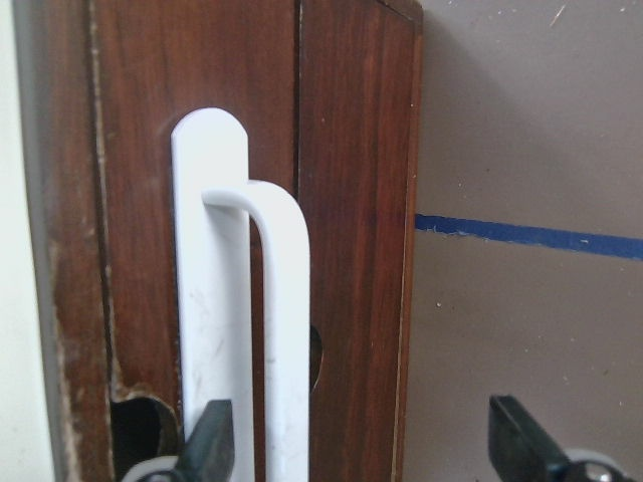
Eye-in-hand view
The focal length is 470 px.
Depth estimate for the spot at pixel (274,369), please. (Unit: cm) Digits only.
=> 13.1
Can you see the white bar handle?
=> Yes.
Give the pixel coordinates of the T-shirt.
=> T-shirt not visible.
